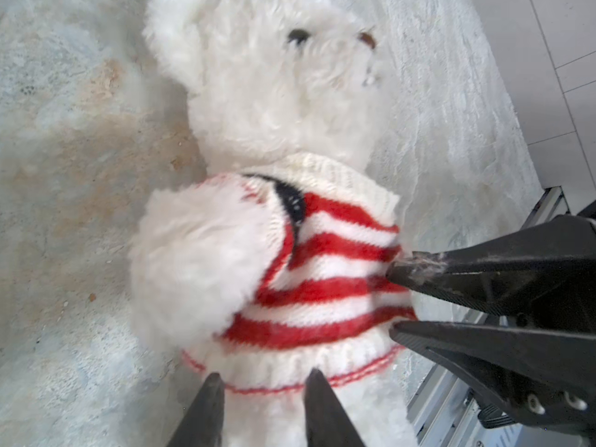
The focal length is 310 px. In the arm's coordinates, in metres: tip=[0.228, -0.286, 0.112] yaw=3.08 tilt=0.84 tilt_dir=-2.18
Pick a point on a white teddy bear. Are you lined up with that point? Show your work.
White teddy bear: pixel (265, 250)
Going straight down, the gripper lands at: (222, 368)
Offset right in the picture ≈ 0.007 m
Offset up in the picture ≈ 0.040 m
Picture right, in the arm's axes = (cos(yaw), sin(yaw)) = (cos(3.08), sin(3.08)) = (-0.998, 0.062)
Picture up, in the arm's axes = (-sin(yaw), cos(yaw)) = (-0.062, -0.998)
Move = offset right · picture right + offset up · picture up = 0.007 · (-0.998, 0.062) + 0.040 · (-0.062, -0.998) = (-0.009, -0.039) m
Target = tip + move = (0.228, -0.286) + (-0.009, -0.039) = (0.219, -0.325) m
Distance to move = √((-0.009)² + (-0.039)²) = 0.040 m
Lined up (within 0.02 m)? 0.040 ≥ 0.02, so no
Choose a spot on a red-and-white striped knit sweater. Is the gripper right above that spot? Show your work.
Red-and-white striped knit sweater: pixel (320, 313)
Going straight down, the gripper lands at: (222, 368)
Offset right in the picture ≈ 0.033 m
Offset up in the picture ≈ 0.018 m
Picture right, in the arm's axes = (cos(yaw), sin(yaw)) = (cos(3.08), sin(3.08)) = (-0.998, 0.062)
Picture up, in the arm's axes = (-sin(yaw), cos(yaw)) = (-0.062, -0.998)
Move = offset right · picture right + offset up · picture up = 0.033 · (-0.998, 0.062) + 0.018 · (-0.062, -0.998) = (-0.034, -0.016) m
Target = tip + move = (0.228, -0.286) + (-0.034, -0.016) = (0.194, -0.302) m
Distance to move = √((-0.034)² + (-0.016)²) = 0.038 m
Lined up (within 0.02 m)? 0.038 ≥ 0.02, so no
